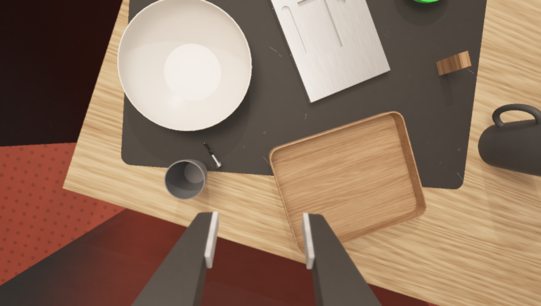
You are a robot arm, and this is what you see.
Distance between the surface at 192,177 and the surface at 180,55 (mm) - 188 mm
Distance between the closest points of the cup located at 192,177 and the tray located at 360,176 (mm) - 95 mm
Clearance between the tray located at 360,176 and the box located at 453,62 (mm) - 102 mm
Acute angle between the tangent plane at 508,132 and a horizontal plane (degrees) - 87°
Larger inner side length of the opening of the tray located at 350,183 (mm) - 214 mm
